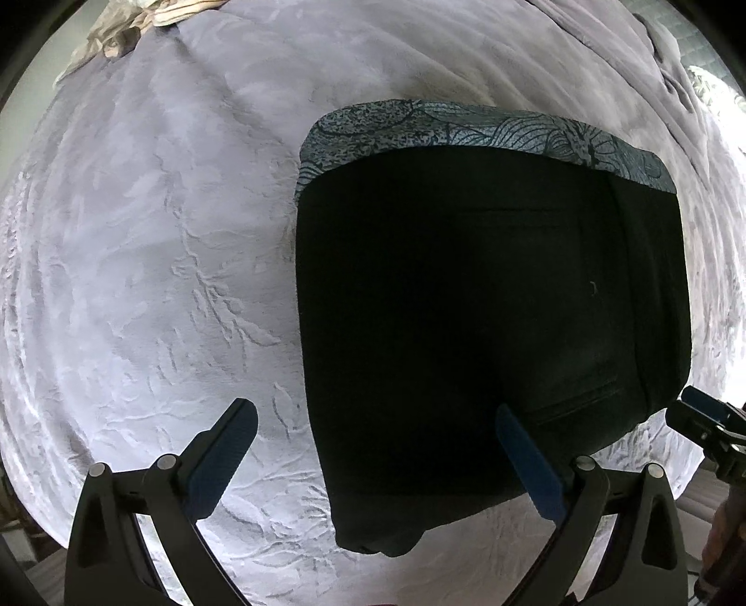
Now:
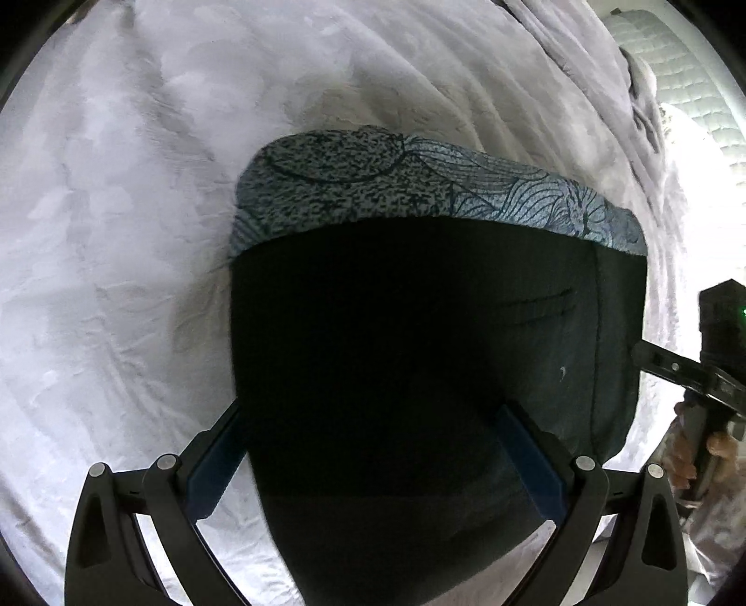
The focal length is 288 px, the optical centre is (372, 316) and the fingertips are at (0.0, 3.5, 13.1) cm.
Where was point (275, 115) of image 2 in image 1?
[326, 107]
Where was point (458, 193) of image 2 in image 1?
[452, 128]
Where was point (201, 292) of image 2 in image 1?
[277, 231]
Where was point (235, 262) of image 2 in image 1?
[300, 195]
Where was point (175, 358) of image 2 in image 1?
[253, 280]
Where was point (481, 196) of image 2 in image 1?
[472, 128]
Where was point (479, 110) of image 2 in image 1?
[493, 84]
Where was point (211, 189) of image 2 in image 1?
[283, 161]
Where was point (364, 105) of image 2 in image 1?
[395, 92]
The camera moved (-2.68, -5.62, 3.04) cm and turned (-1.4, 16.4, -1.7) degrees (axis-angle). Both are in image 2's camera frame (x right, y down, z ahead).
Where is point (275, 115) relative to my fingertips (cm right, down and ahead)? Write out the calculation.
Same point in image 1: (326, 107)
Lens distortion: too large to triangulate
Depth ≈ 14.5 cm
Right of the camera ≈ -6.3 cm
Down from the camera ≈ -12.9 cm
Offset = (right, down, depth) - fingertips = (-6.3, -12.9, 14.5) - (0.0, 3.5, 13.1) = (-6.3, -16.4, 1.4) cm
Between the fingers? no
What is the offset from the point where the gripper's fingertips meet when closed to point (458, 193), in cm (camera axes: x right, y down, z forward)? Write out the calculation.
Same point in image 1: (452, 128)
Lens distortion: too large to triangulate
Depth ≈ 11.3 cm
Right of the camera ≈ 3.7 cm
Down from the camera ≈ -5.3 cm
Offset = (right, down, depth) - fingertips = (3.7, -5.3, 11.3) - (0.0, 3.5, 13.1) = (3.7, -8.8, -1.8) cm
Between the fingers? no
